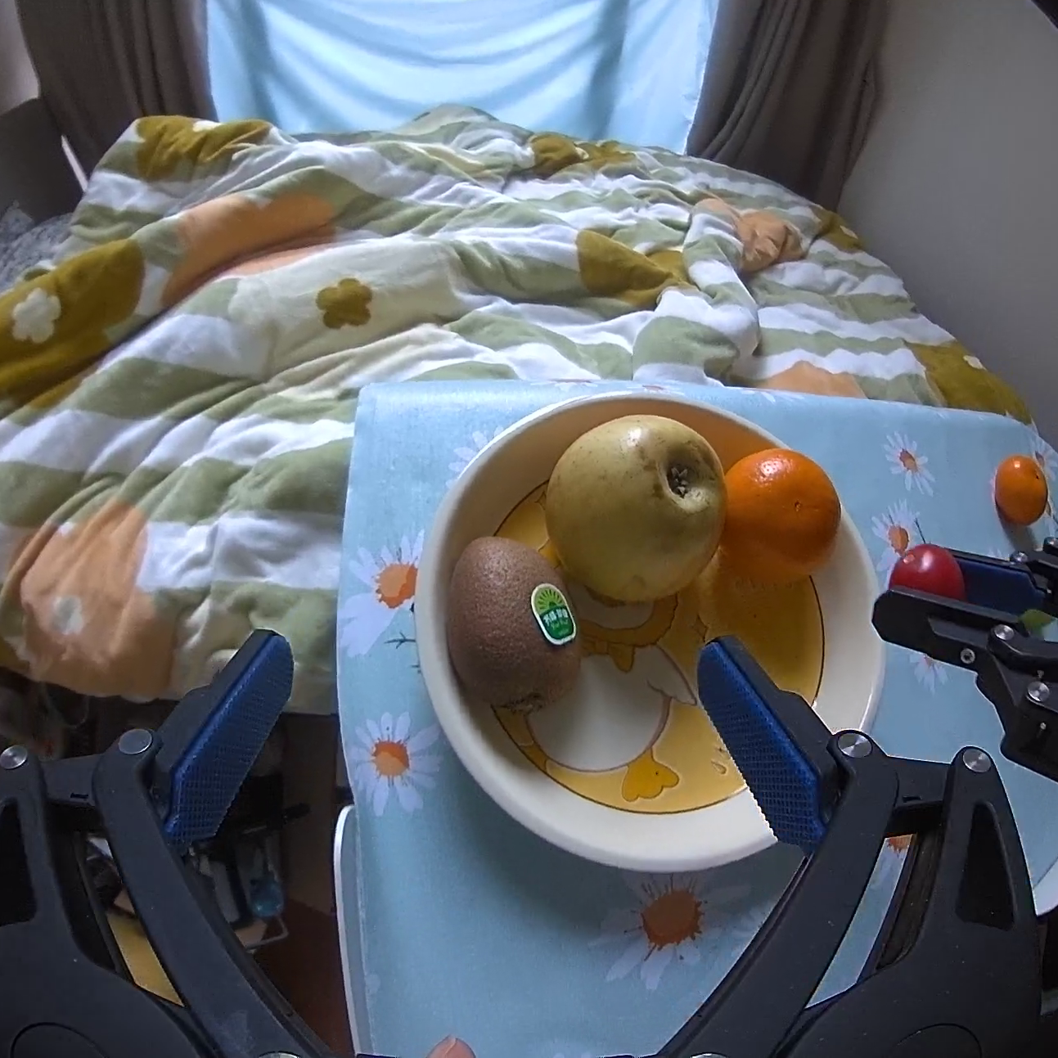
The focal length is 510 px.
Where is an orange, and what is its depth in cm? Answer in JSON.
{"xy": [780, 510], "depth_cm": 17.5}
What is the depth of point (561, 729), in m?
0.172
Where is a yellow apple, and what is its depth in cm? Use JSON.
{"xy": [637, 506], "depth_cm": 16.0}
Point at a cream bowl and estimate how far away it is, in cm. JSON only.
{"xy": [436, 551], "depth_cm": 17.7}
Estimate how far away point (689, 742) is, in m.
0.170
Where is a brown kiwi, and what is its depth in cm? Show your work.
Position in the image: (510, 625)
Opposite edges: (446, 627), (576, 620)
Span in pixels = sqrt((576 - 446)**2 + (627 - 620)**2) = 130 px
Real span ~ 4.3 cm
Distance = focal length * real span / span in pixels = 510 * 4.3 / 130 = 16.9 cm
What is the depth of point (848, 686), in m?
0.164
